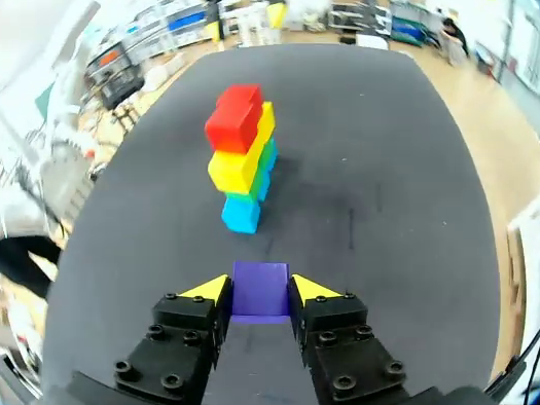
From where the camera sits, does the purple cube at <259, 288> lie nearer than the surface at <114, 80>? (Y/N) Y
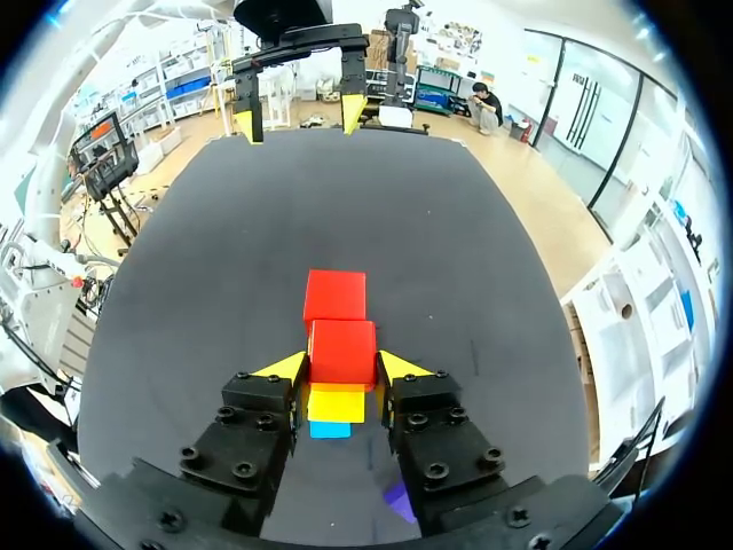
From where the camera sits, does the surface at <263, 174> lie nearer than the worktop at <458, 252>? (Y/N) N
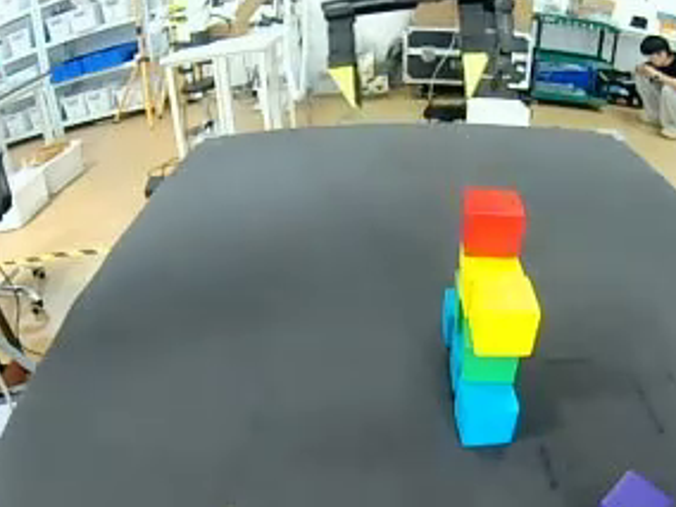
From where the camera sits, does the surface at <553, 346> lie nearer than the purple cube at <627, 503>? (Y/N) N
